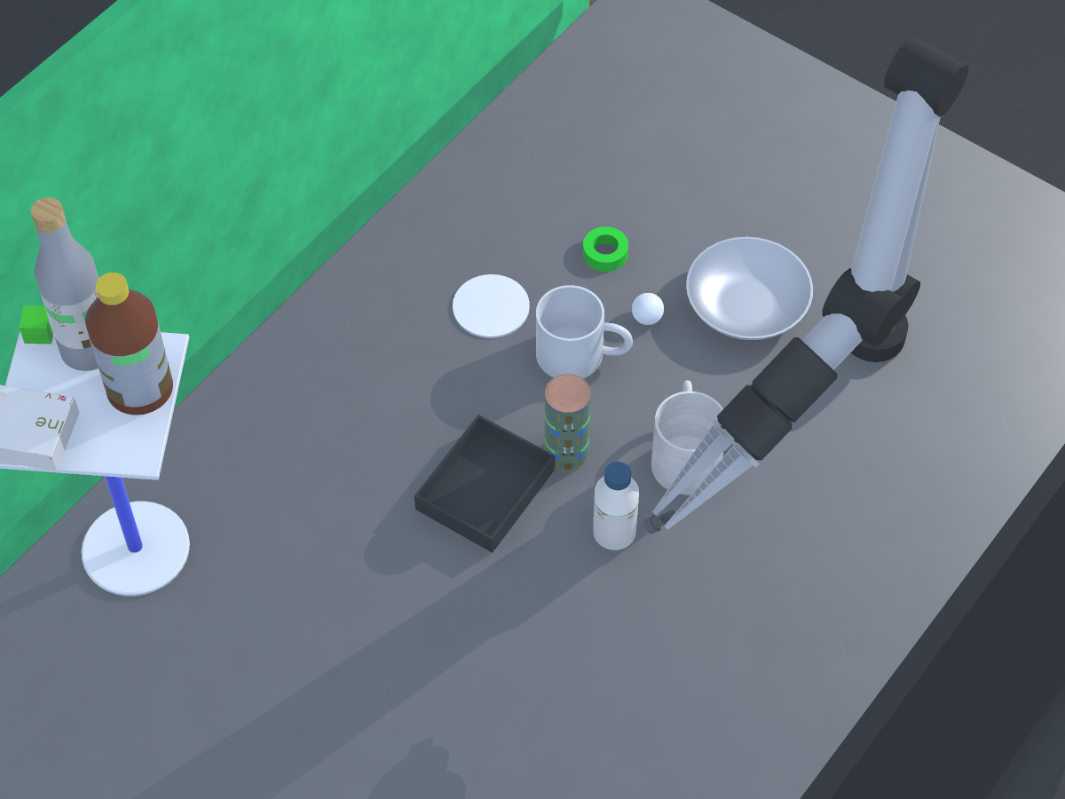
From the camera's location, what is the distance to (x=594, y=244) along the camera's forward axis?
269.7 cm

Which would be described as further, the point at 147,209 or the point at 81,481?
the point at 81,481

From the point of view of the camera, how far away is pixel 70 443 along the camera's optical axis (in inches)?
85.25

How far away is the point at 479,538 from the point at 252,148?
1.833ft

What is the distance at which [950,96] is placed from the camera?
2208mm

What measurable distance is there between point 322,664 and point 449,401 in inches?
14.95

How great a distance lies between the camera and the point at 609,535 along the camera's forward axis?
95.86 inches

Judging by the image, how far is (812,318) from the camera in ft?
8.677

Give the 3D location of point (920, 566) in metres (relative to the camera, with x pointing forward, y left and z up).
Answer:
(2.447, -0.449, -0.193)

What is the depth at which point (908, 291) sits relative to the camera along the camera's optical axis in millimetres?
2510

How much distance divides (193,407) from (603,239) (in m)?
0.562

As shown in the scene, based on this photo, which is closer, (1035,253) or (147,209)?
(147,209)

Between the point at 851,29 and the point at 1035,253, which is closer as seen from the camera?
the point at 1035,253

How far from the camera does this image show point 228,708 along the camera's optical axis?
2349 mm

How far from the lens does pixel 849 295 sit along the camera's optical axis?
222.0 centimetres

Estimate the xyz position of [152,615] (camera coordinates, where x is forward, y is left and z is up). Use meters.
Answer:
(2.413, 0.434, -0.246)

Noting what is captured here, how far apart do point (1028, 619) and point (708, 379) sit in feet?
1.673
